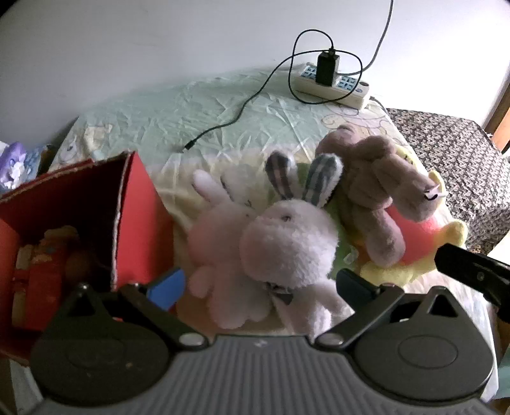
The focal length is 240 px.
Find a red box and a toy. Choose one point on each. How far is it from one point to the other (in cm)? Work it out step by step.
Red box: at (110, 199), depth ≈ 22.5 cm
Toy: at (287, 248), depth ≈ 16.1 cm
Gap in the image plane ≈ 19.2 cm
Depth gap = 22.5 - 16.1 = 6.4 cm
Distance = sqrt(gap in the image plane^2 + depth gap^2) = sqrt(19.2^2 + 6.4^2) = 20.2 cm
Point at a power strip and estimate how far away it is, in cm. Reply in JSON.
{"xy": [303, 78], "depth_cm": 44.0}
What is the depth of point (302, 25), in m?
0.42
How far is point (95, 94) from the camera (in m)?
0.44
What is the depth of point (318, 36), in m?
0.45
